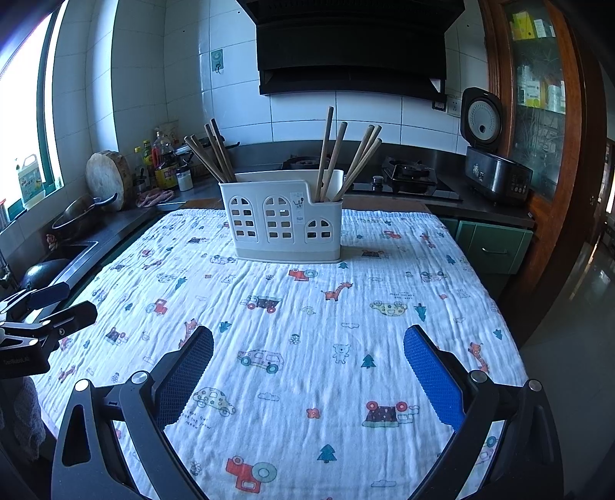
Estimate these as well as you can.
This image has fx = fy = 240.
[INFO] the spot at pixel (396,78) depth (from camera): 31 inches
[INFO] farther item, the spot at pixel (392,413) vs the spot at pixel (271,156): The spot at pixel (271,156)
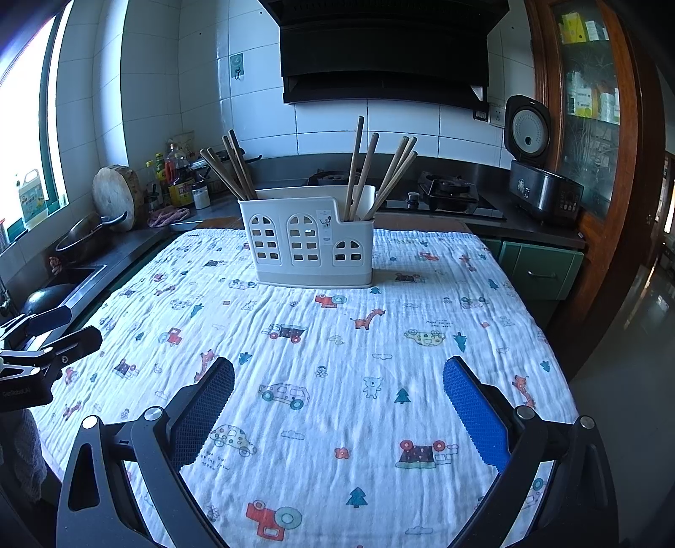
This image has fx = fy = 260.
[INFO] the spot at pixel (296,135) depth (from camera): 41 inches
[INFO] farther item, the spot at pixel (317,390) vs the spot at pixel (271,488): The spot at pixel (317,390)
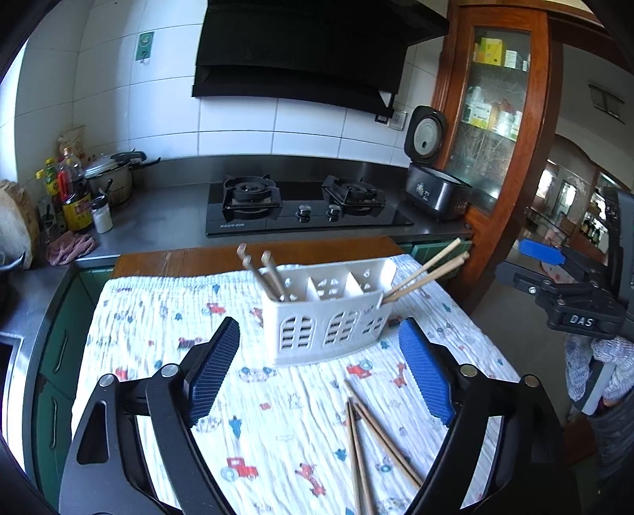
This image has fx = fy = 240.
[INFO] the spot at pixel (287,97) depth (from camera): 32 inches
[INFO] farther item, the spot at pixel (425,409) vs the spot at pixel (481,198): The spot at pixel (481,198)
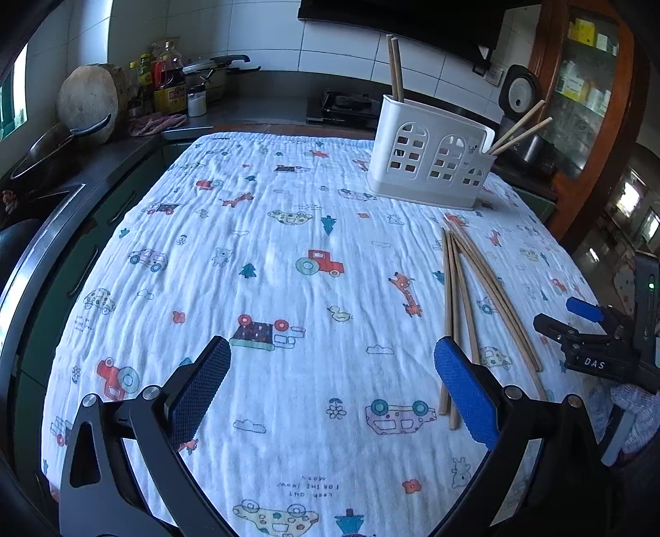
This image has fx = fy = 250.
[INFO] the spot at pixel (225,426) depth (from camera): 5 inches
[INFO] farther item, the spot at pixel (215,372) vs the spot at pixel (496,163): The spot at pixel (496,163)
